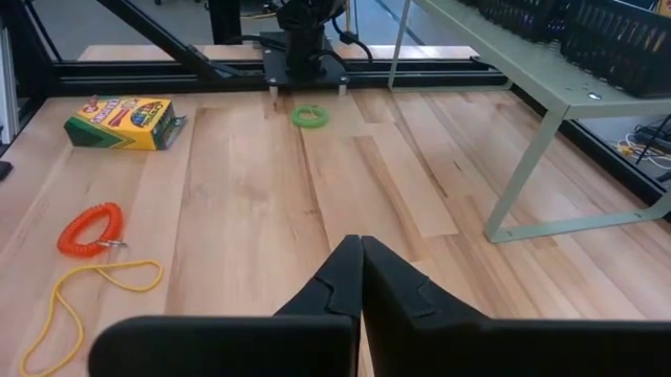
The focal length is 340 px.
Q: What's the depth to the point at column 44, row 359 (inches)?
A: 9.0 in
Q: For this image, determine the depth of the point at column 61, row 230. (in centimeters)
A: 30.7 cm
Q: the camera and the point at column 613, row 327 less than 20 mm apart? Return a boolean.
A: false
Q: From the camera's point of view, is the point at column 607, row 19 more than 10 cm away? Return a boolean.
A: true
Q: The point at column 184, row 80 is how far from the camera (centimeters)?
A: 49.1 cm
